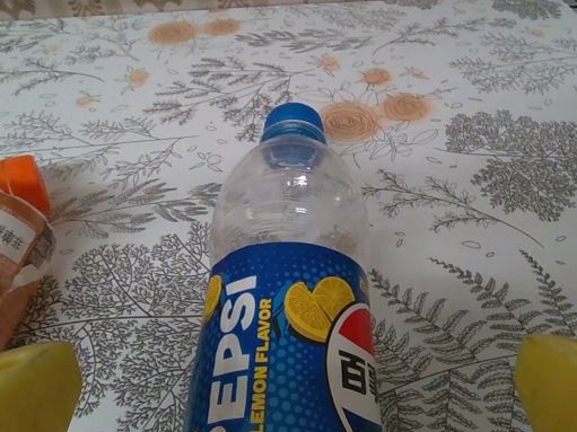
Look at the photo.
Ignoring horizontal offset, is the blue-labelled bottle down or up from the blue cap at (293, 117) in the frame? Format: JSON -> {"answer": "down"}
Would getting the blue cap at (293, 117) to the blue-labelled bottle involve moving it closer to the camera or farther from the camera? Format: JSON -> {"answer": "closer"}
